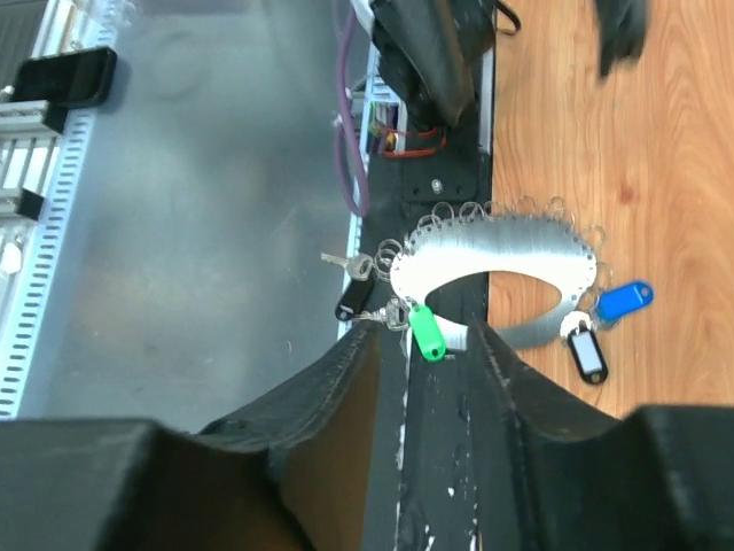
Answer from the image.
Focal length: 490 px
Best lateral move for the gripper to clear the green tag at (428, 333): left.
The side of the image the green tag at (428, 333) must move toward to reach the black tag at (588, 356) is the right.
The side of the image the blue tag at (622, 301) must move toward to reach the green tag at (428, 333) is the left.
